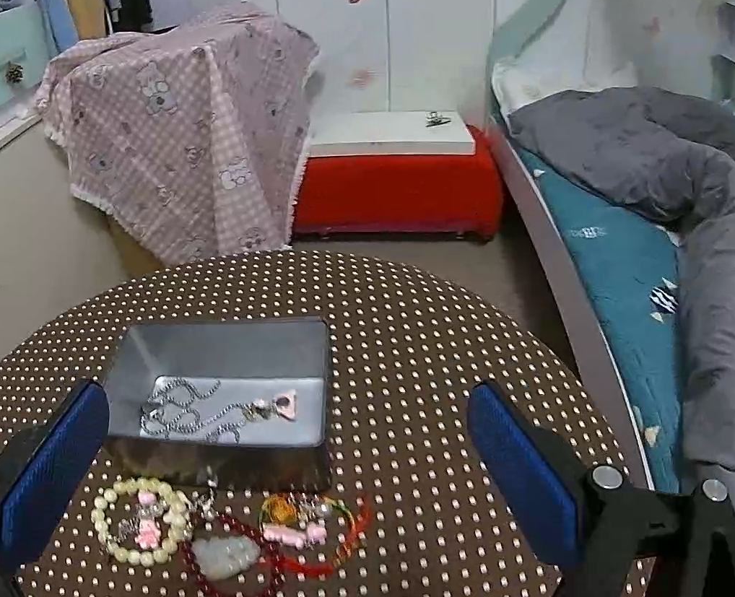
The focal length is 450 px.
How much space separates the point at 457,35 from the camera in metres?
1.37

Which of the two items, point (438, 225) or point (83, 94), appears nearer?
point (83, 94)

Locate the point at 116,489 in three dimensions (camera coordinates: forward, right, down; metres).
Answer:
(0.243, -0.159, 0.133)

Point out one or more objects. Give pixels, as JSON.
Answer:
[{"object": "open tin box", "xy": [323, 374]}, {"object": "bright silver bead chain", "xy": [179, 413]}]

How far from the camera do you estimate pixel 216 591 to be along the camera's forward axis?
20.8 cm

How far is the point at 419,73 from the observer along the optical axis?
1.48 meters

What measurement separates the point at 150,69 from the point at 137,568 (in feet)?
3.14

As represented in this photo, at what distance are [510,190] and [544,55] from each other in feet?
1.87

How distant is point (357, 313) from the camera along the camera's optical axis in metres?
0.38

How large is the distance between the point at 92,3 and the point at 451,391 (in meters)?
1.33

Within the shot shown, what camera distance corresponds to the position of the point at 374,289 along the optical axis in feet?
1.31

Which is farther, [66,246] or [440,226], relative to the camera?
[440,226]

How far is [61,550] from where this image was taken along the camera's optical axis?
0.21 metres

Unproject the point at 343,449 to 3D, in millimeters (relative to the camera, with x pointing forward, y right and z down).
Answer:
(286, -13, 100)

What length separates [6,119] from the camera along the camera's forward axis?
29.57 inches

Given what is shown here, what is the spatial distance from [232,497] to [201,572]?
56mm

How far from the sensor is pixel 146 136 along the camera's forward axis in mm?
901

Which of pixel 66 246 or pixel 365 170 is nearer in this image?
pixel 66 246
